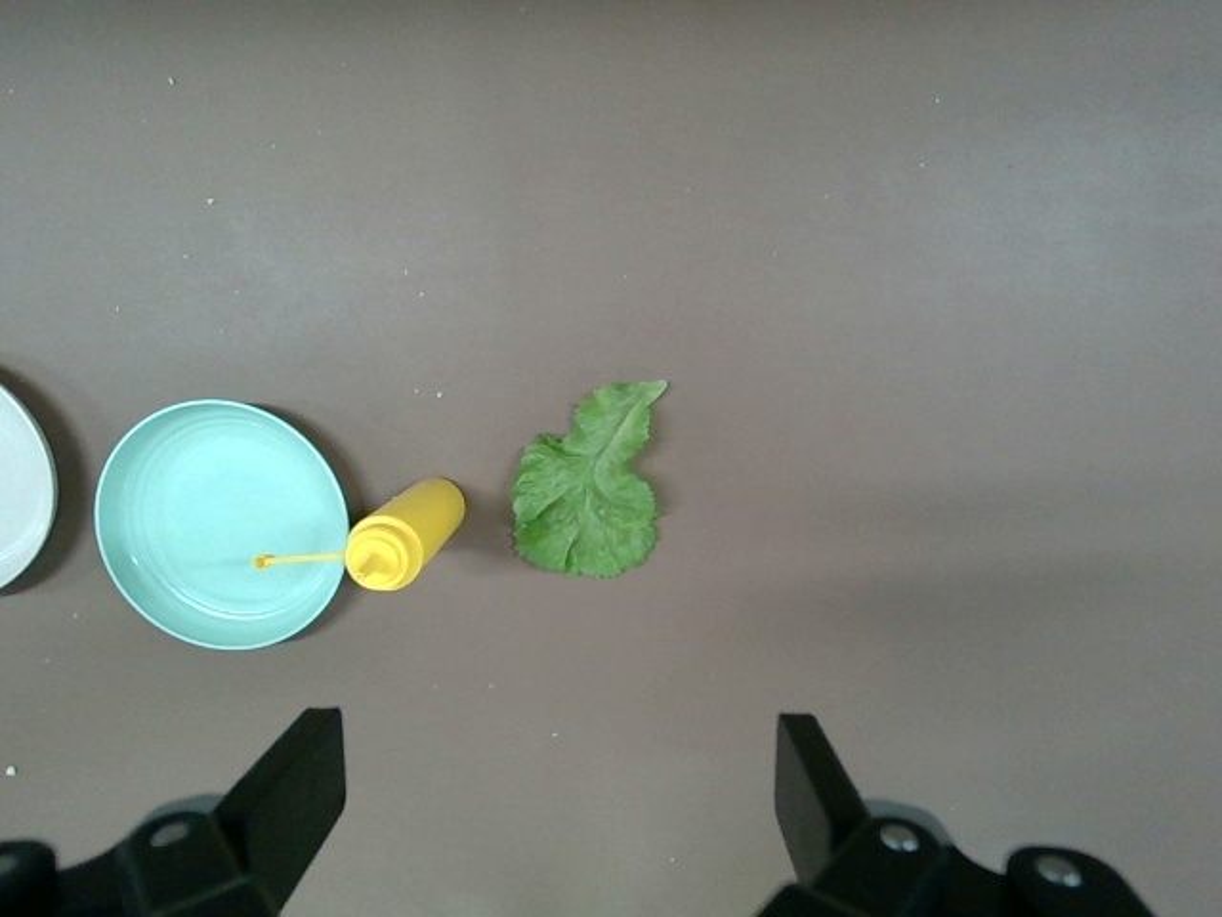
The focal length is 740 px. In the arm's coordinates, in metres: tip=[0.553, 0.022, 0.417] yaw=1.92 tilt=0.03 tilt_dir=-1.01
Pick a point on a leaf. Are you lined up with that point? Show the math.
Leaf: pixel (583, 511)
Going straight down, the gripper lands at: (612, 475)
Error right in the image ≈ -0.023 m
Error up in the image ≈ -0.029 m
Image right, in the arm's axes = (cos(yaw), sin(yaw)) = (cos(1.92), sin(1.92)) = (-0.342, 0.940)
Image up, in the arm's axes = (-sin(yaw), cos(yaw)) = (-0.940, -0.342)
Move = error right * image right + error up * image up = -0.023 * (-0.342, 0.940) + (-0.029) * (-0.940, -0.342) = (0.035, -0.012) m
Goal = tip + move = (0.553, 0.022) + (0.035, -0.012) = (0.588, 0.010) m
Distance to move = sqrt(0.035^2 + (-0.012)^2) = 0.037 m
Lined up (within 0.02 m)? 0.037 >= 0.02, so no
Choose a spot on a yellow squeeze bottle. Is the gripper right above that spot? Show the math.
Yellow squeeze bottle: pixel (396, 539)
Going straight down, the gripper lands at: (612, 475)
Error right in the image ≈ -0.126 m
Error up in the image ≈ -0.019 m
Image right, in the arm's axes = (cos(yaw), sin(yaw)) = (cos(1.92), sin(1.92)) = (-0.342, 0.940)
Image up, in the arm's axes = (-sin(yaw), cos(yaw)) = (-0.940, -0.342)
Move = error right * image right + error up * image up = -0.126 * (-0.342, 0.940) + (-0.019) * (-0.940, -0.342) = (0.061, -0.112) m
Goal = tip + move = (0.553, 0.022) + (0.061, -0.112) = (0.614, -0.090) m
Distance to move = sqrt(0.061^2 + (-0.112)^2) = 0.128 m
Lined up (within 0.02 m)? 0.128 >= 0.02, so no
